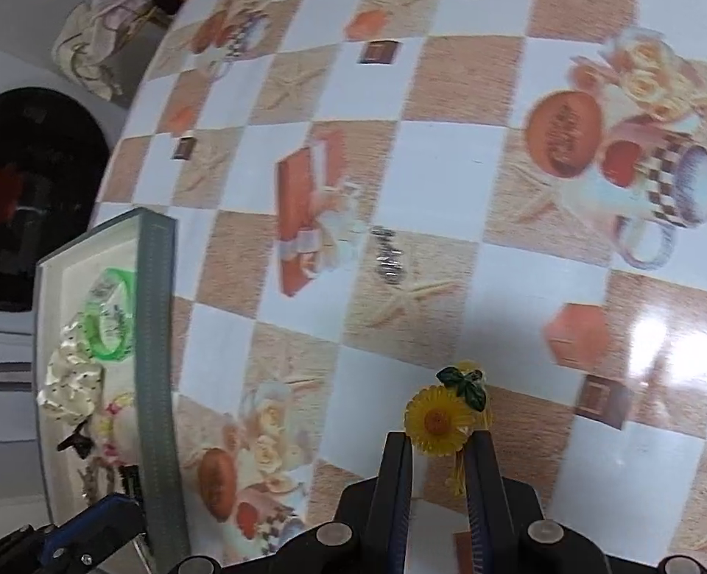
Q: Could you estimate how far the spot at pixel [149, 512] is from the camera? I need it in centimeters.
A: 26.4 centimeters
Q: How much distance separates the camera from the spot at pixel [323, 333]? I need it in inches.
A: 10.0 inches
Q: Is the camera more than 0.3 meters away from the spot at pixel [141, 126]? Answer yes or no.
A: yes
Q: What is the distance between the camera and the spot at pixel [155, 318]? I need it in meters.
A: 0.307 meters
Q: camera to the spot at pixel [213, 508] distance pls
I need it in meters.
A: 0.278 meters
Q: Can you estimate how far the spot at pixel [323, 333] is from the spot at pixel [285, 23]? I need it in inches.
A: 10.2 inches
